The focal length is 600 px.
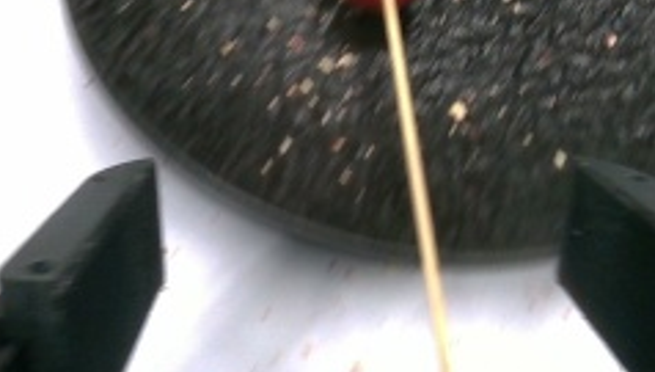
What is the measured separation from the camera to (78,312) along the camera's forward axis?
2.66 inches

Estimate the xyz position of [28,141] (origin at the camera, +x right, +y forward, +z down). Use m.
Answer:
(-0.082, 0.158, -0.012)

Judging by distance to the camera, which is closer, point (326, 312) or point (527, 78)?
point (326, 312)

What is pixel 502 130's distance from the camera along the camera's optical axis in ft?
0.541

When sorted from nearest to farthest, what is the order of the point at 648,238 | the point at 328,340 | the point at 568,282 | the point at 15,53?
the point at 648,238
the point at 568,282
the point at 328,340
the point at 15,53

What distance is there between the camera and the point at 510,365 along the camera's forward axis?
150 millimetres

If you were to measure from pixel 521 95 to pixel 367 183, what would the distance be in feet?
0.189

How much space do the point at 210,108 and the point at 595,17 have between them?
12.4 cm

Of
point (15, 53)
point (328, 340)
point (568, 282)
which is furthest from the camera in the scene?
point (15, 53)

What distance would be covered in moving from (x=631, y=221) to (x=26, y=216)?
5.35 inches

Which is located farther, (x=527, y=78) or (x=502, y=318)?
(x=527, y=78)

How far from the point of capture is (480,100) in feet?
0.558

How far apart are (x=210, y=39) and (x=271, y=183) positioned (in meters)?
0.050

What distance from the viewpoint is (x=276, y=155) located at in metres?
0.146

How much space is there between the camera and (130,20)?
0.157 meters

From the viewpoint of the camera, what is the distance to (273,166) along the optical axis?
0.472 ft

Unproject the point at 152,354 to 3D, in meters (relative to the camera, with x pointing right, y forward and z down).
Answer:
(-0.041, 0.140, 0.039)

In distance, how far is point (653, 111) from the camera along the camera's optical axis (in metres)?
0.168

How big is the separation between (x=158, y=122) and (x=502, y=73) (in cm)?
10.0

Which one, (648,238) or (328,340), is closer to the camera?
(648,238)

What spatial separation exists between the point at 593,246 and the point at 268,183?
7.2 centimetres

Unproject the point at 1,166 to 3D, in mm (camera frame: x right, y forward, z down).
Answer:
(-87, 154, -5)

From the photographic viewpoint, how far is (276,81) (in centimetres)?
16.2
